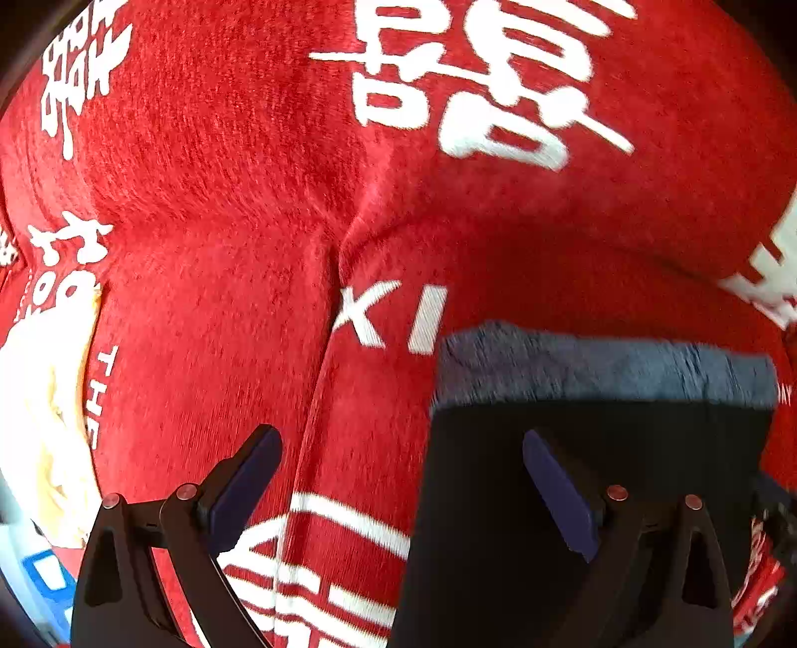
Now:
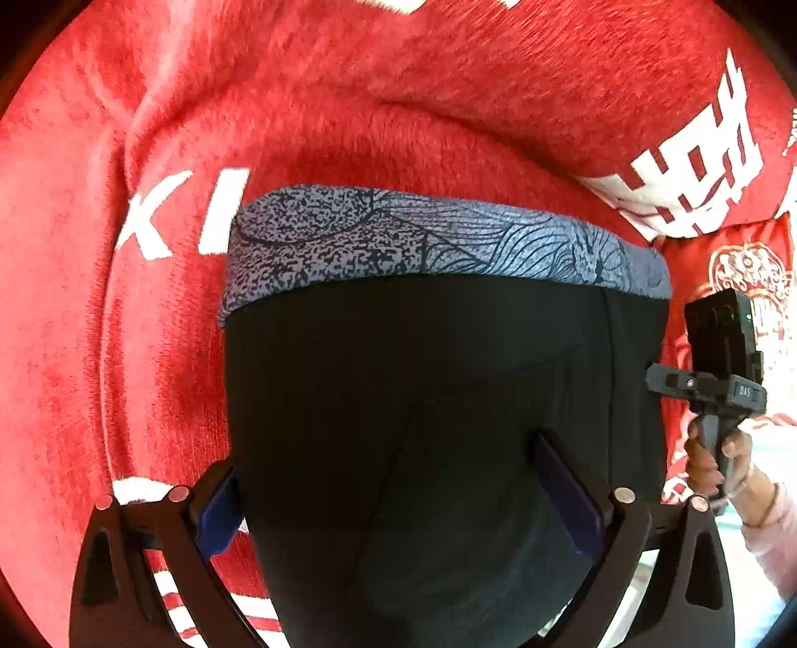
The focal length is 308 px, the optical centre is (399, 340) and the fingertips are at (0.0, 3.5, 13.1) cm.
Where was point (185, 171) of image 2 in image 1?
[393, 280]
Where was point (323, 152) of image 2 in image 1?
[504, 278]
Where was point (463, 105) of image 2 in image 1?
[606, 235]
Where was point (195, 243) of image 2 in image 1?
[405, 341]
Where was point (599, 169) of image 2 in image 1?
[723, 273]
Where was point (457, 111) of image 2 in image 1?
[602, 240]
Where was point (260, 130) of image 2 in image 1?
[453, 254]
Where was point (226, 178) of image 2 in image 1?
[429, 293]
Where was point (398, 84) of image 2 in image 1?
[556, 222]
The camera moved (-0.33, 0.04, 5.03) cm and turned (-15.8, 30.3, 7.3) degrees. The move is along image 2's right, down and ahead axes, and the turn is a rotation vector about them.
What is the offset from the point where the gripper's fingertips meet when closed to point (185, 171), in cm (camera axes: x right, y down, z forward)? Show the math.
In image 1: (393, 280)
Lens distortion: too large to triangulate
Depth by eye ≈ 11.2 cm
Right of the camera ≈ -11.1 cm
Down from the camera ≈ -8.7 cm
From the fingertips = (right, down, depth) − fingertips = (-11.1, -8.7, 11.2) − (0.0, 3.5, 13.1) = (-11.1, -12.2, -1.9) cm
Between the fingers? no
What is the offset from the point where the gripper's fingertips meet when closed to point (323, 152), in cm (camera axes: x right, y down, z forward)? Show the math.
In image 1: (504, 278)
Lens distortion: too large to triangulate
Depth by eye ≈ 14.1 cm
Right of the camera ≈ -4.1 cm
Down from the camera ≈ -10.2 cm
From the fingertips = (right, down, depth) − fingertips = (-4.1, -10.2, 14.1) − (0.0, 3.5, 13.1) = (-4.1, -13.7, 1.0) cm
Between the fingers? no
